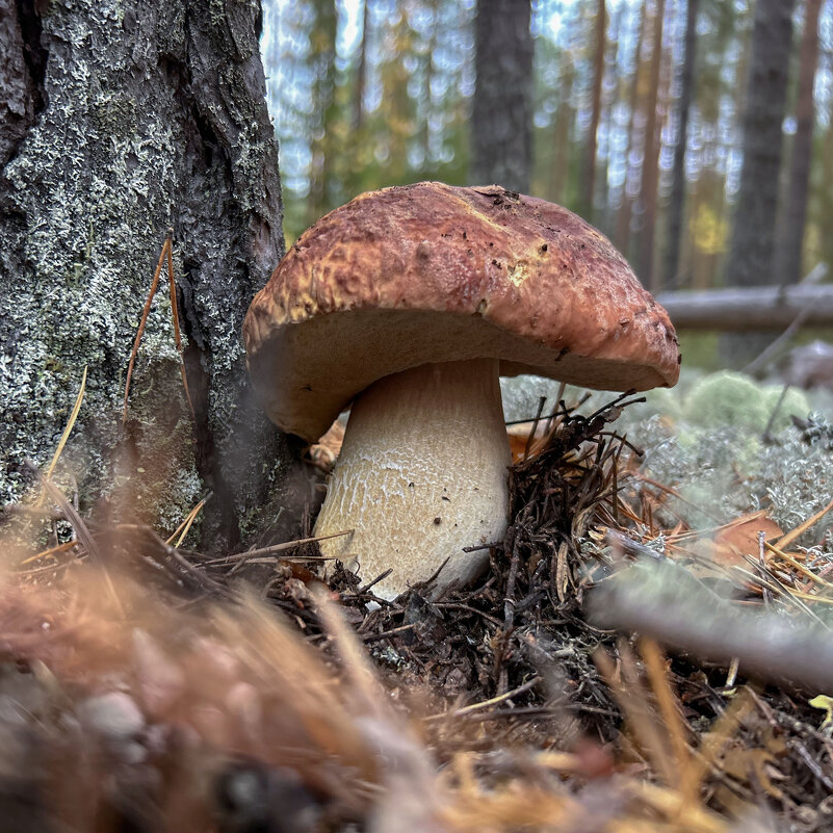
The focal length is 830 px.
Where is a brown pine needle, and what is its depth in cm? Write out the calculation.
Position in the image: (144, 324)
Edge pixels: (121, 424), (165, 238)
Apparent size = √((165 − 121)² + (424 − 238)²) = 191 px
Physical size ≈ 6.0 cm
Distance = focal length × physical size ÷ apparent size = 830 × 6.0 ÷ 191 = 26.1 cm
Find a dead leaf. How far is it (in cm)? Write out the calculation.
Position in the image: (743, 539)
Edge pixels: (713, 556), (773, 521)
Apparent size = √((773 − 713)² + (556 − 521)²) = 69 px
Physical size ≈ 2.3 cm
Distance = focal length × physical size ÷ apparent size = 830 × 2.3 ÷ 69 = 27.7 cm
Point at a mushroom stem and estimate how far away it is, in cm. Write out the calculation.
Position in the image: (422, 476)
Edge pixels: (380, 594), (462, 361)
Apparent size = √((462 − 380)² + (594 − 361)²) = 247 px
Physical size ≈ 8.0 cm
Distance = focal length × physical size ÷ apparent size = 830 × 8.0 ÷ 247 = 26.9 cm
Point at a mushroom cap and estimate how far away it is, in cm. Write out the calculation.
Position in the image: (449, 303)
Edge pixels: (246, 315), (647, 292)
Apparent size = √((647 − 246)² + (315 − 292)²) = 402 px
Physical size ≈ 11.1 cm
Distance = focal length × physical size ÷ apparent size = 830 × 11.1 ÷ 402 = 22.9 cm
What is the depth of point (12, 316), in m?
0.240
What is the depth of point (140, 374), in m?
0.258
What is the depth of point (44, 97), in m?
0.239
